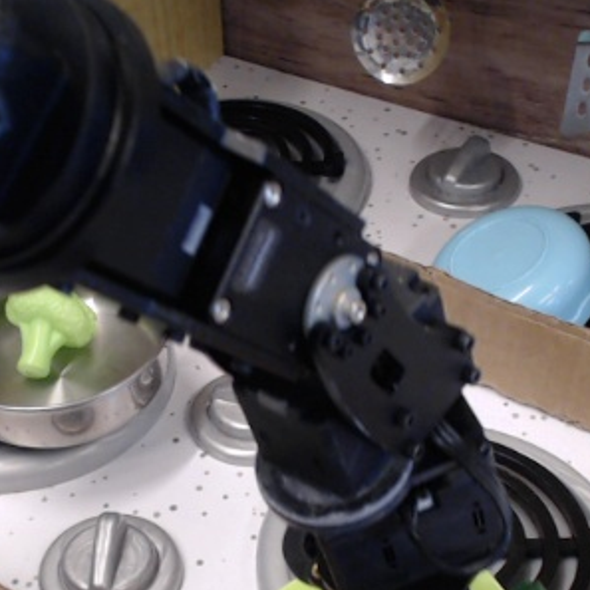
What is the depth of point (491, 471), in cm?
29.0
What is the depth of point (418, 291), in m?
0.271
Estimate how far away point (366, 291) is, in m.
0.235
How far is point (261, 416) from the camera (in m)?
0.273
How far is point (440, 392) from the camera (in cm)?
27.1
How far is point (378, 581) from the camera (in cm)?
31.0
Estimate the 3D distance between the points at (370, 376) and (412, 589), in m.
0.090
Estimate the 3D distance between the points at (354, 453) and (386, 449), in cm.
0.9
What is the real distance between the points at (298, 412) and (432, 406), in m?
0.033
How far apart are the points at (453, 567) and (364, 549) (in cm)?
3.1
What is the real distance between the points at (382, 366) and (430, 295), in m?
0.021
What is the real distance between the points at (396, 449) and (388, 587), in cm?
6.0
